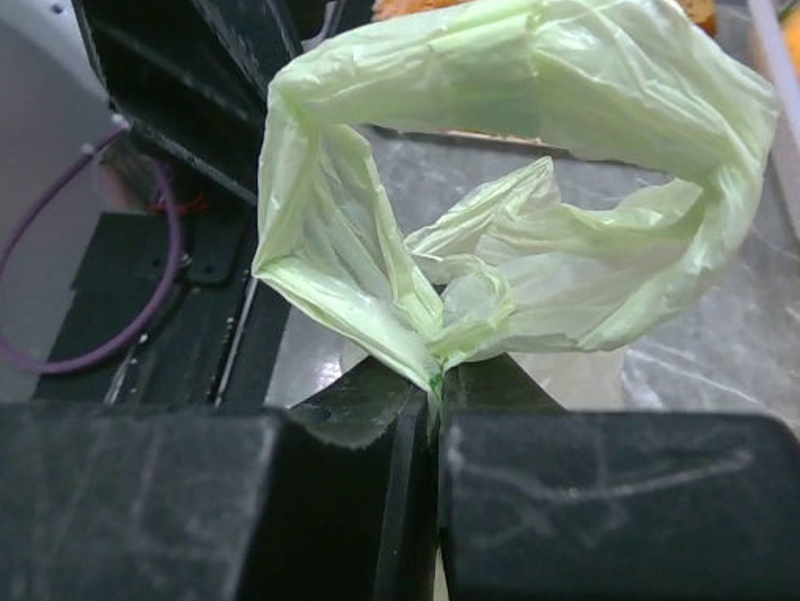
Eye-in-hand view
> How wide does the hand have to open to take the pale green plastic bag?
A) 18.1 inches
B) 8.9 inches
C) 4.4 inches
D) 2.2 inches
D
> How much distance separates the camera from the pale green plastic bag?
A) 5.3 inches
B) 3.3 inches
B
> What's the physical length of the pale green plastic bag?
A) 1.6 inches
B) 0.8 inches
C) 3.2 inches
C
